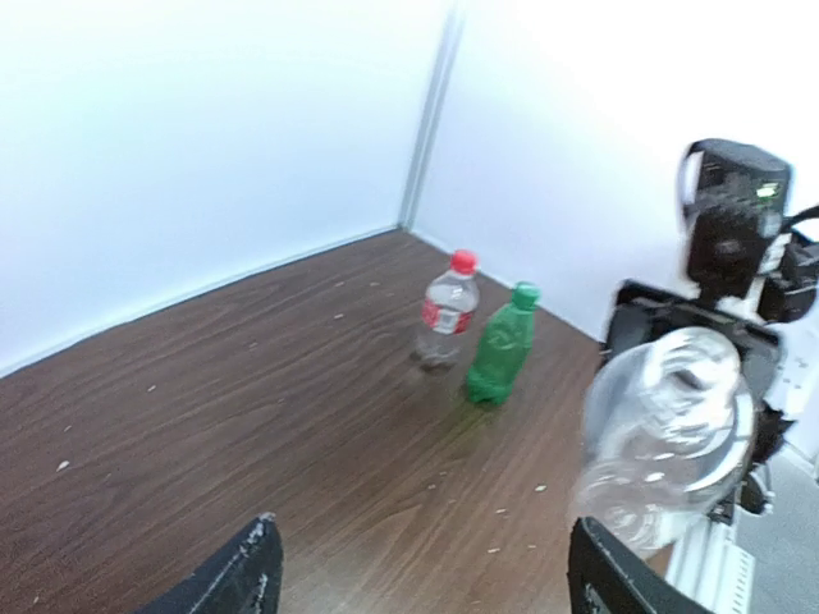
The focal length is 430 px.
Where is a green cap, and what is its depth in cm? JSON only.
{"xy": [525, 297], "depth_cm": 45.6}
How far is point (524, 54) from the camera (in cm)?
67.7
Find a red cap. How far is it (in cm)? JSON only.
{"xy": [465, 262], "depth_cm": 48.9}
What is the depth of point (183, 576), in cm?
27.5
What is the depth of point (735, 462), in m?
0.110
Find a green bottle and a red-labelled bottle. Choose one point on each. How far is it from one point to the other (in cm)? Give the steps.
Green bottle: at (504, 346), depth ≈ 48.2 cm
Red-labelled bottle: at (451, 301), depth ≈ 50.9 cm
Offset in the image plane ≈ 7.9 cm
Depth offset = 50.9 - 48.2 = 2.7 cm
Total distance = sqrt(offset in the image plane^2 + depth offset^2) = sqrt(7.9^2 + 2.7^2) = 8.3 cm
